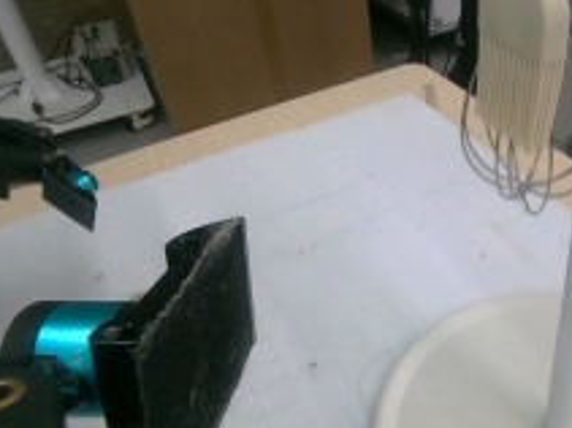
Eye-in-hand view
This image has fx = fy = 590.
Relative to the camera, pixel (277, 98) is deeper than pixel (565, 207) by 1.62 m.
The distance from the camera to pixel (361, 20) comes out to 2.03 m.
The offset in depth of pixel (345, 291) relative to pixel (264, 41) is -1.53 m.
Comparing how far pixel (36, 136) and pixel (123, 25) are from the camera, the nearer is pixel (36, 136).
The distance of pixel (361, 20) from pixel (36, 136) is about 1.81 m.
